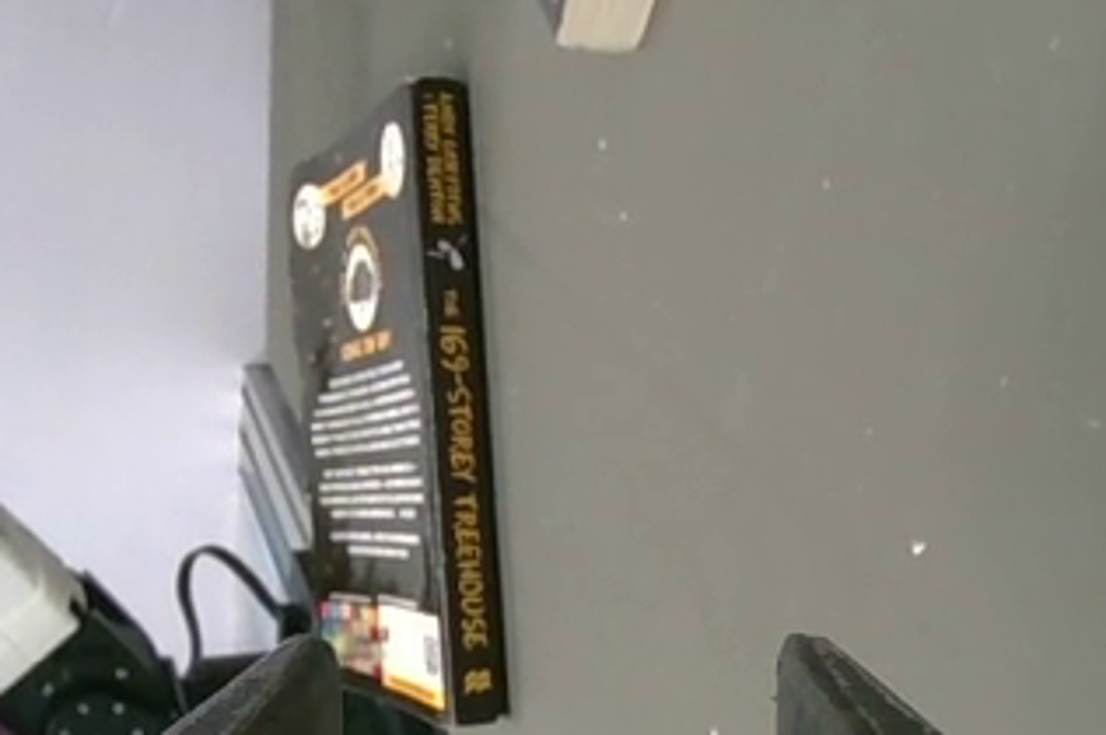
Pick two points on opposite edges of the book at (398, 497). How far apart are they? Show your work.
True span ≈ 19.6 cm
Endpoints: (372, 112), (413, 713)
Span in pixels = √((413 − 372)² + (713 − 112)²) = 602 px
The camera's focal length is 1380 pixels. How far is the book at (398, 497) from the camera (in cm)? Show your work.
Distance = focal length × true span / span in pixels = 1380 × 19.6 / 602 = 44.9 cm
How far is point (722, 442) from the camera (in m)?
0.282
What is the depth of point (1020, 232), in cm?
19.4
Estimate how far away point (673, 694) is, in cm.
31.2
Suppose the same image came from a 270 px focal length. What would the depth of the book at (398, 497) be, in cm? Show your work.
Distance = focal length × true span / span in pixels = 270 × 19.6 / 602 = 8.8 cm
